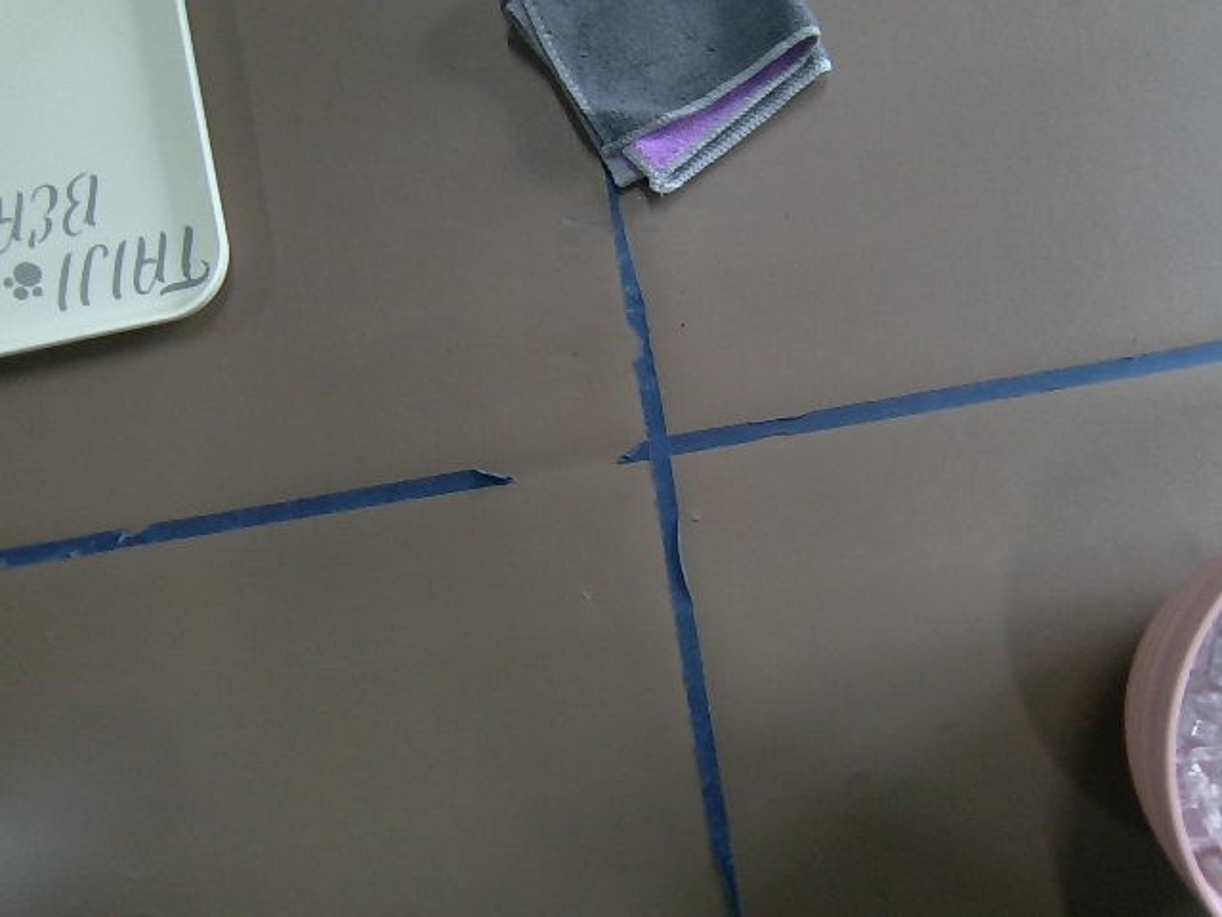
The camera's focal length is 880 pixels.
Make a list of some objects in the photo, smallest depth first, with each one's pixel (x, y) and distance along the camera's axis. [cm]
1. pink bowl: [1165, 656]; 33.8 cm
2. blue tape: [1129, 367]; 42.3 cm
3. gray folded cloth: [661, 90]; 42.8 cm
4. white plastic tray: [111, 216]; 44.5 cm

